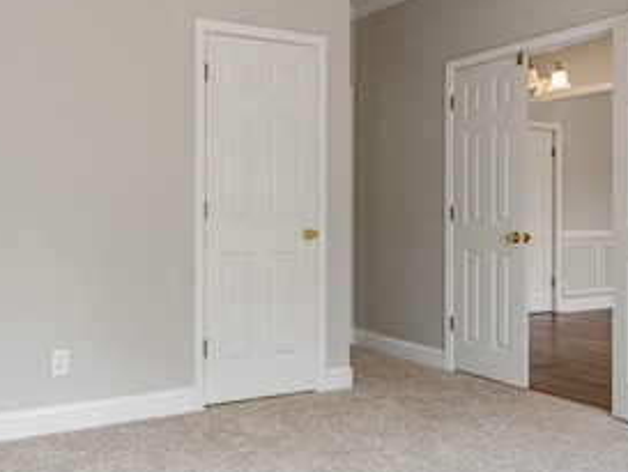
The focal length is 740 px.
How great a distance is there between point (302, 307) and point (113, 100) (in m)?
1.61

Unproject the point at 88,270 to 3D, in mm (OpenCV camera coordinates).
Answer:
(-1115, 167, 3552)

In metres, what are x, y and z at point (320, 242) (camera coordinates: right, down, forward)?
(0.03, 0.04, 4.38)

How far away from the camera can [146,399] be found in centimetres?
374

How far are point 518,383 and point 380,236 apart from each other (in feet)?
4.99

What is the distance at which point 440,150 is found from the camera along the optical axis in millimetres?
5078

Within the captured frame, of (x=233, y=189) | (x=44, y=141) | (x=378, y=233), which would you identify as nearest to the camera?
(x=44, y=141)

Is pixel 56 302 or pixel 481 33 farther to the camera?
pixel 481 33

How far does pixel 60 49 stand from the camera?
344 cm

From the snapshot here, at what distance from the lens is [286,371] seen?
168 inches

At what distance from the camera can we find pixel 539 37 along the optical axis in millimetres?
4380

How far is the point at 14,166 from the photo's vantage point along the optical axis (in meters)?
3.33

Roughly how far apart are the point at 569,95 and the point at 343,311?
4884 mm

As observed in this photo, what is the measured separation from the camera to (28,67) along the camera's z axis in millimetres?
3350

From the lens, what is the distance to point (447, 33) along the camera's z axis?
499cm

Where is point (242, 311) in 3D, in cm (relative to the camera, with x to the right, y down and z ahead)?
(-41, 42, 410)

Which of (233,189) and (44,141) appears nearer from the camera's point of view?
(44,141)

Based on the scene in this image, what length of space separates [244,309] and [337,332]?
0.66 metres

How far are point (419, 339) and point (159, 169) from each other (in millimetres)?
2393

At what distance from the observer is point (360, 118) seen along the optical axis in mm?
5777

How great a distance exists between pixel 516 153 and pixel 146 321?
2.45 metres

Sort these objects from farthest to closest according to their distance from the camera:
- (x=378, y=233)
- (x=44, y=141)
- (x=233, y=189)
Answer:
1. (x=378, y=233)
2. (x=233, y=189)
3. (x=44, y=141)
